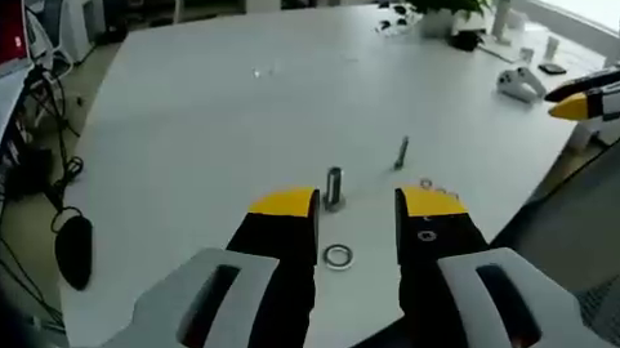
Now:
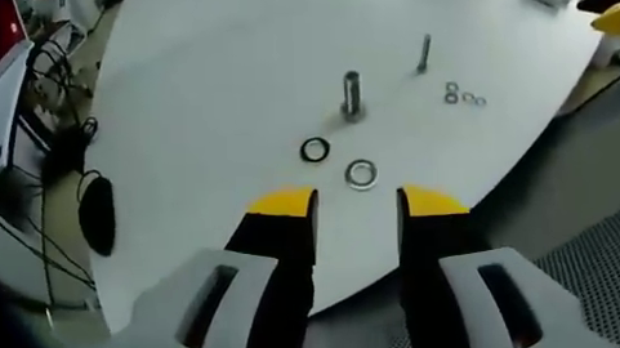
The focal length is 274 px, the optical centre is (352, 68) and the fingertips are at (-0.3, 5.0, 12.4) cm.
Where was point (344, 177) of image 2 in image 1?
[322, 258]
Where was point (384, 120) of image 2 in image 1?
[362, 210]
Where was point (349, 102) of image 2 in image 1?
[330, 193]
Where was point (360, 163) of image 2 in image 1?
[337, 247]
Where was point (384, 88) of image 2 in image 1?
[363, 181]
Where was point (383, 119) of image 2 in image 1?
[361, 209]
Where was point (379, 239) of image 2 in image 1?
[357, 309]
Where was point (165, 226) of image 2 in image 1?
[142, 275]
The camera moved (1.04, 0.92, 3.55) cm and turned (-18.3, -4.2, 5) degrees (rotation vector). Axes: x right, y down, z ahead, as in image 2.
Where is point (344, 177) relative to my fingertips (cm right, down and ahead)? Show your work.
Same point in image 1: (322, 258)
Lens distortion: too large to triangulate
Estimated depth ~ 28.0 cm
Right of the camera ~ -0.8 cm
Down from the camera ~ 11.8 cm
From the fingertips = (right, down, depth) - fingertips = (-0.8, 11.8, 28.0) - (-0.3, 5.0, 12.4) = (-0.5, 6.8, 15.6) cm
Between the fingers? no
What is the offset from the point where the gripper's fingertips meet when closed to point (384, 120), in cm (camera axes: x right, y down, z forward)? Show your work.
Same point in image 1: (362, 210)
Lens distortion: too large to triangulate
Estimated depth ~ 33.5 cm
Right of the camera ~ 4.0 cm
Down from the camera ~ 6.5 cm
From the fingertips = (right, down, depth) - fingertips = (4.0, 6.5, 33.5) - (-0.3, 5.0, 12.4) = (4.3, 1.5, 21.1) cm
Between the fingers? no
